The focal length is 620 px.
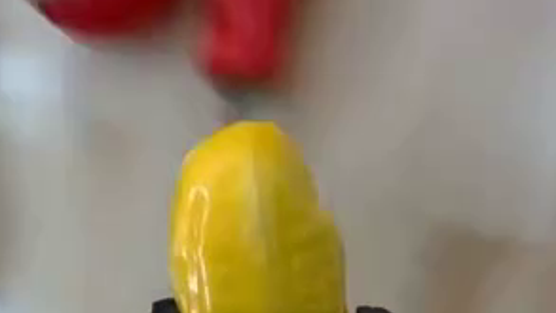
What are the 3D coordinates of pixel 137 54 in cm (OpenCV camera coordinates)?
(-6.6, -4.8, 29.0)

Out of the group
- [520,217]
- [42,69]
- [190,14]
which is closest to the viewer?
[520,217]

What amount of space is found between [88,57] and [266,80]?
11.3 centimetres

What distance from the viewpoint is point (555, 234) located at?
0.22 metres

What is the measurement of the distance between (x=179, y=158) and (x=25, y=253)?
10.5 cm

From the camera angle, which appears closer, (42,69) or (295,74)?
(295,74)

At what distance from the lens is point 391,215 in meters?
0.24

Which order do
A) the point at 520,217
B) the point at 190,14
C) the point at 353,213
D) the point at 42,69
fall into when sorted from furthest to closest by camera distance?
the point at 42,69, the point at 190,14, the point at 353,213, the point at 520,217

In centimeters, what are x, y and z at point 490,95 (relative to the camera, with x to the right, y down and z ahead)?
(7.5, -2.1, 23.1)

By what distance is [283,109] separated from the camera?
260mm

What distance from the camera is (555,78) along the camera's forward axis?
223 mm

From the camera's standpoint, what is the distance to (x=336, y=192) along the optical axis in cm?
24.8

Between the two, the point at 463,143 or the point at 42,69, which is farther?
the point at 42,69

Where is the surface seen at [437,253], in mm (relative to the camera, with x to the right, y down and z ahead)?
(59, 36, 232)

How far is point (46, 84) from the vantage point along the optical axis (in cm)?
31.0

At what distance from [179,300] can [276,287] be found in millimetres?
16

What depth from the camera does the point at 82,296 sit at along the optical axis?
292 millimetres

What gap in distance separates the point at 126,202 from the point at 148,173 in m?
0.02

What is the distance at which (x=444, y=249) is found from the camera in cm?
23.1

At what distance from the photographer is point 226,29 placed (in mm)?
235

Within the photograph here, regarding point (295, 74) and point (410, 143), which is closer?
point (410, 143)

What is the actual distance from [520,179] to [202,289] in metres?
0.17

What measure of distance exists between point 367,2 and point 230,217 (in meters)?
0.18
